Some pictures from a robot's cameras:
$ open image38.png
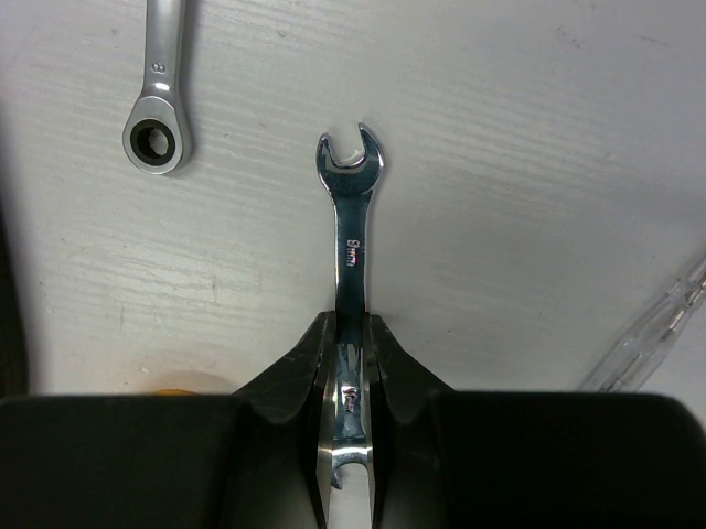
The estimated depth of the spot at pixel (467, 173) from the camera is 0.13 m.
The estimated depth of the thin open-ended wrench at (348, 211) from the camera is 0.13 m.
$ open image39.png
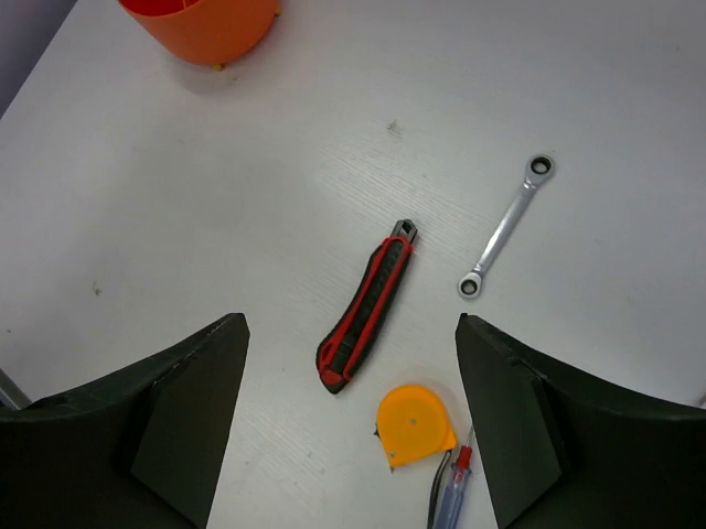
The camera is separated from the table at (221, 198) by 0.44 m.
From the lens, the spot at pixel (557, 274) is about 0.35 m away.
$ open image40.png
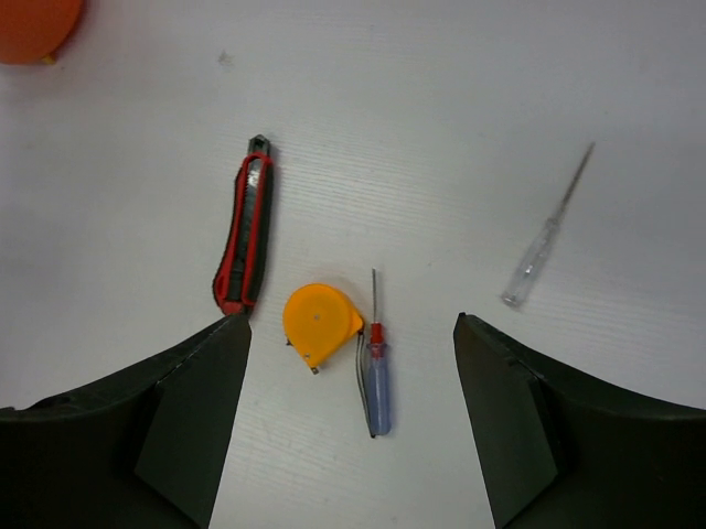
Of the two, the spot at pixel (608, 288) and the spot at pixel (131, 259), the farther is the spot at pixel (131, 259).
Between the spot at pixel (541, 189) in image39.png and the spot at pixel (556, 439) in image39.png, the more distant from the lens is the spot at pixel (541, 189) in image39.png.
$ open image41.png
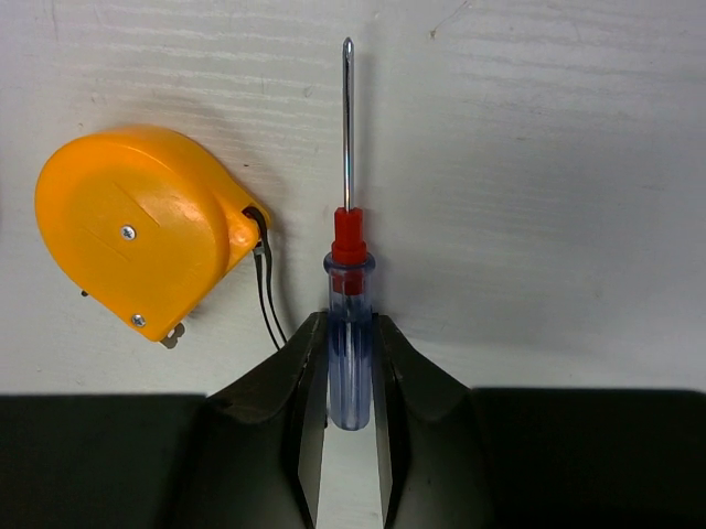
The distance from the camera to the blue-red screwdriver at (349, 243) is 0.13 m.
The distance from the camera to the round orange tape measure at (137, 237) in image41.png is 0.12 m.
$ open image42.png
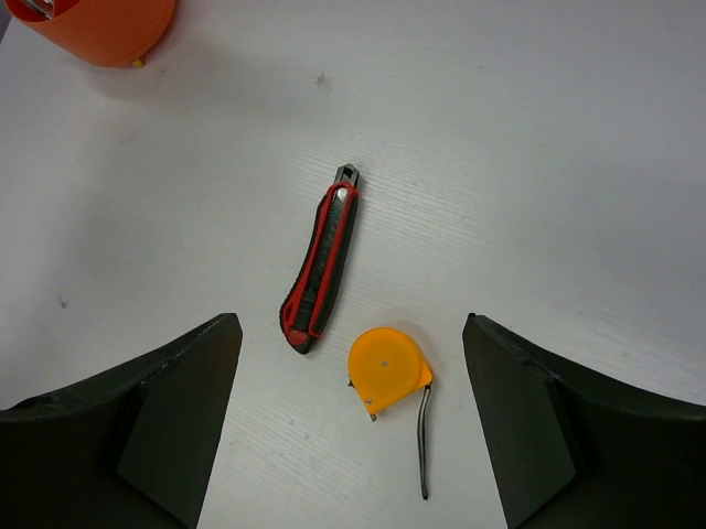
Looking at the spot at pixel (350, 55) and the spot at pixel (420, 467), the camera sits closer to the spot at pixel (420, 467).
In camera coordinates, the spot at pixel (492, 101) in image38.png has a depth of 0.12 m.
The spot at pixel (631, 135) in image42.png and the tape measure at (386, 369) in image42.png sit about 0.25 m from each other.
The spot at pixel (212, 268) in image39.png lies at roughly 0.43 m from the camera.
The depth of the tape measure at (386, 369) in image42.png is 0.32 m.
